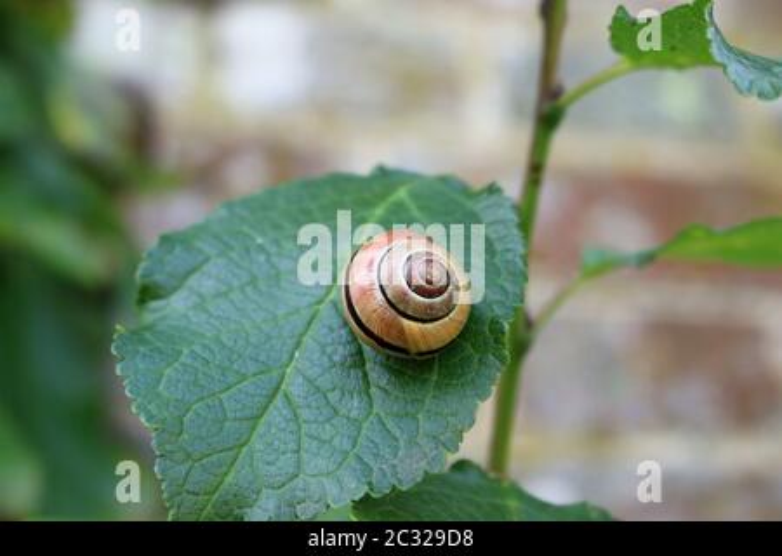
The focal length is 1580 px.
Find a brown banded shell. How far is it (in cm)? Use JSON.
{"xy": [405, 294], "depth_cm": 27.0}
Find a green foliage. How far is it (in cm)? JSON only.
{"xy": [299, 357], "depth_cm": 26.2}
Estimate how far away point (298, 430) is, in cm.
25.4
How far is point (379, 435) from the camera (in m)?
0.253
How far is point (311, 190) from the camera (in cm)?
29.8
